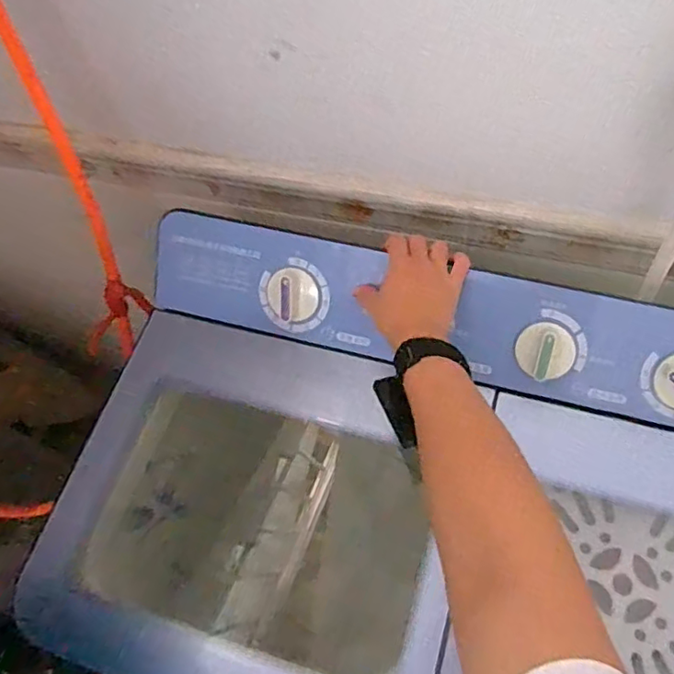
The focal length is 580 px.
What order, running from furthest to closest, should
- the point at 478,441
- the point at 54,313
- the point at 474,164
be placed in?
the point at 54,313
the point at 474,164
the point at 478,441

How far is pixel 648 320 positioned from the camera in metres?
0.540

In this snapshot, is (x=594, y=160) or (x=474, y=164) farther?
(x=474, y=164)

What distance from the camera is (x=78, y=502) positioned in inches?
26.26

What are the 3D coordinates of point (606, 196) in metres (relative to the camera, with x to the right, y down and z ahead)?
(0.297, -0.156, 0.599)

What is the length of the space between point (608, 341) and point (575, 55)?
305 mm

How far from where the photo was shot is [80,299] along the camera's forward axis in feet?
4.514

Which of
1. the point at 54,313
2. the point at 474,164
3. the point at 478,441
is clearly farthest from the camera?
the point at 54,313

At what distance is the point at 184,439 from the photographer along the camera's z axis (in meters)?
0.724

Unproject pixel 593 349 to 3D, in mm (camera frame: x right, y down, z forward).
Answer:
(262, 12, 567)

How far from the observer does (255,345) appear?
0.745 meters

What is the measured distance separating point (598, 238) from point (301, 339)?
35.4 centimetres

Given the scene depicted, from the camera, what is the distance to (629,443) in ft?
2.016

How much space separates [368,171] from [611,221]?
285 millimetres

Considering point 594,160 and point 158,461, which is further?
point 158,461

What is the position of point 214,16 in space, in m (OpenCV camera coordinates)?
(-0.122, -0.329, 0.596)

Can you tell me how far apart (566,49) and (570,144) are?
0.099 m

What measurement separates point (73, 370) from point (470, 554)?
125.8 cm

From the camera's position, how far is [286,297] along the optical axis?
64.2 cm

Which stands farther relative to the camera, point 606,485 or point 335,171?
point 335,171

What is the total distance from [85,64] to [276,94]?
0.218 metres

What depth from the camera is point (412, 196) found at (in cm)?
69.2

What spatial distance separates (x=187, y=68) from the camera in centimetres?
65.0
